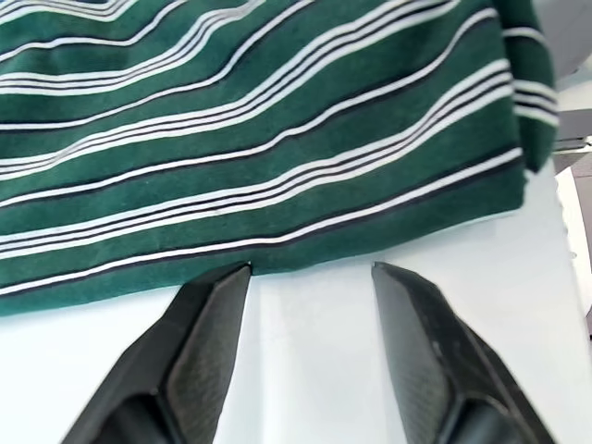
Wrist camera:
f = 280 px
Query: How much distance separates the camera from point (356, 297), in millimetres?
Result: About 107 millimetres.
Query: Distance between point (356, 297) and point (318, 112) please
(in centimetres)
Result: About 7.1 centimetres.
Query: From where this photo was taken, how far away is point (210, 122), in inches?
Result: About 4.7 inches.
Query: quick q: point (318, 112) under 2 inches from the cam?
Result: No.
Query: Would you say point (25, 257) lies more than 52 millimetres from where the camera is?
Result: Yes.
